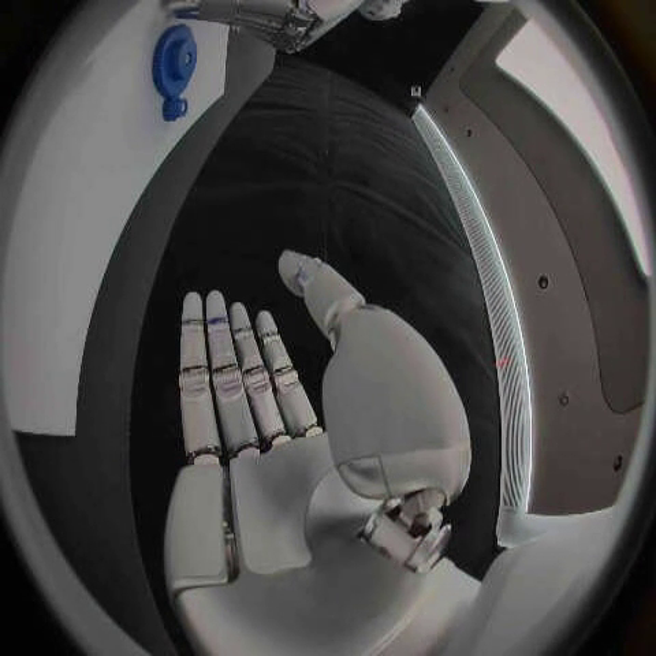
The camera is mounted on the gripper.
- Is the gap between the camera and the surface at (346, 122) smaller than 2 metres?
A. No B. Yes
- B
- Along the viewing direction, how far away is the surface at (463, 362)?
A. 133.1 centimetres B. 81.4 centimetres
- B
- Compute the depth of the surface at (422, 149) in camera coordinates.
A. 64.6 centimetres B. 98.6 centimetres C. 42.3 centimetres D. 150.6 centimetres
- D
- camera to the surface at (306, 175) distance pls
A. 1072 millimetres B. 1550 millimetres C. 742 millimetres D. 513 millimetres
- C
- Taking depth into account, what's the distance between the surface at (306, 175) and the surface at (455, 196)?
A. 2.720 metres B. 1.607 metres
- B
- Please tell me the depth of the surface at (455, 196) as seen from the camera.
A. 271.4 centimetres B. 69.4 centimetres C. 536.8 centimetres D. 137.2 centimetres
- D
